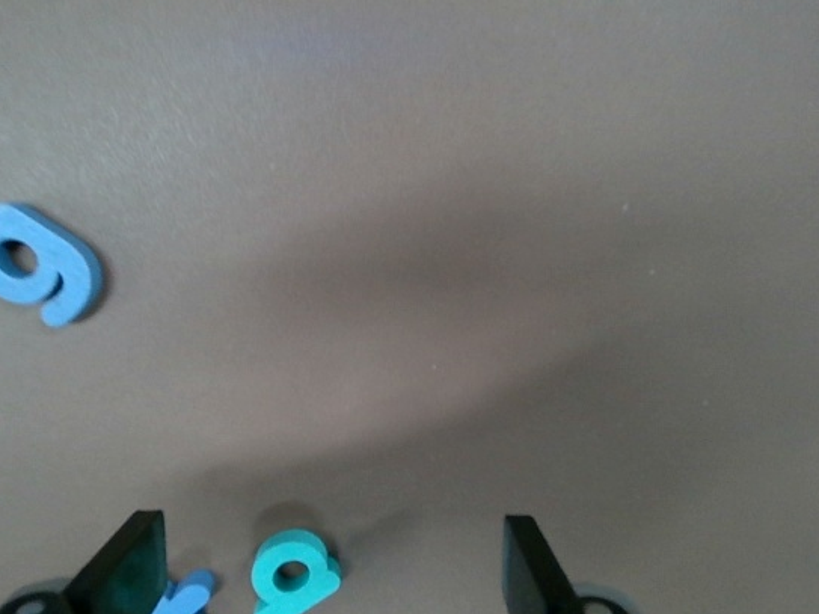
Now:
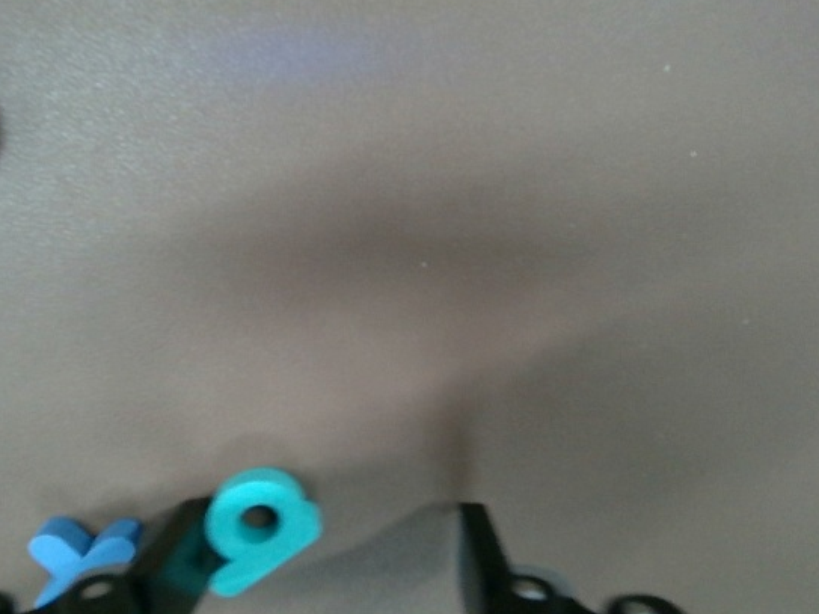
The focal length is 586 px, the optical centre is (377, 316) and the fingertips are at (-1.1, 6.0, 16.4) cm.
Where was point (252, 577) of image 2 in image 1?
out of view
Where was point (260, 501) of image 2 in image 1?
[292, 558]
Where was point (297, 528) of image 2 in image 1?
[321, 580]
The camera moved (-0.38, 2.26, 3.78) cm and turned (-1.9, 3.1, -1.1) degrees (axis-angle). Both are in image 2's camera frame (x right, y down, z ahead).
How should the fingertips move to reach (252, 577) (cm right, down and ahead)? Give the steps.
Same point in image 1: out of view, so can't triangulate
Estimated depth ≈ 14.9 cm
Right of the camera = (x - centre x) * depth / focal length = (252 - 377) * 14.9 / 586 = -3.2 cm
Down from the camera = (y - centre y) * depth / focal length = (577 - 316) * 14.9 / 586 = 6.6 cm
From the fingertips = (right, down, depth) - fingertips = (-3.2, 6.6, 14.9) - (-1.1, 6.0, 16.4) = (-2.1, 0.6, -1.5) cm
Would the fingertips close on that exact spot? maybe
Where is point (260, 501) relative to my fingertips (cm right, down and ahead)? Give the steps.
Same point in image 1: (292, 558)
Lens distortion: small
Corrected for the turn = (292, 558) rotated by (1.9, -3.1, 1.1) degrees = (256, 536)
Shift in y = 536 - 501 = 35 px
Pixels from centre = 536 - 316 = 220 px
Depth = (focal length * move down - pixels from centre * move ahead) / shift = (586 * 2.26 - 220 * 3.78) / 35 = (1324.36 - 831.6) / 35 = 492.76 / 35 = 14.1 cm
Right of the camera = (x - centre x) * depth / focal length = (260 - 377) * 14.1 / 586 = -2.8 cm
Down from the camera = (y - centre y) * depth / focal length = (501 - 316) * 14.1 / 586 = 4.5 cm
From the fingertips = (right, down, depth) - fingertips = (-2.8, 4.5, 14.1) - (-1.1, 6.0, 16.4) = (-1.7, -1.5, -2.3) cm
Would the fingertips close on that exact spot? no
